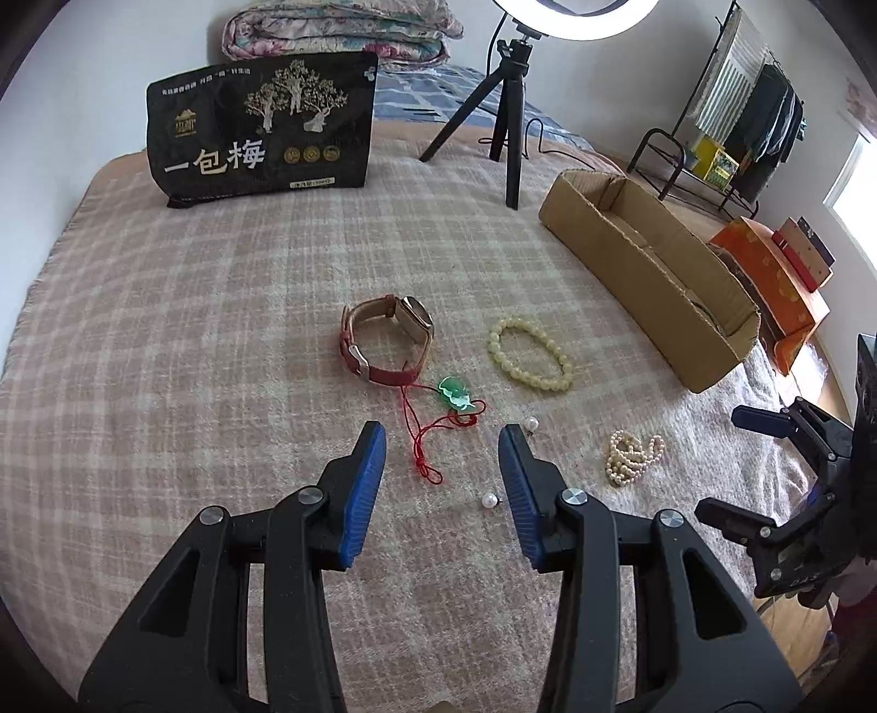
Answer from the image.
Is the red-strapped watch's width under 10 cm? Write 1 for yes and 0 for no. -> 1
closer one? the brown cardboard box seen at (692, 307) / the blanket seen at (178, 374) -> The blanket
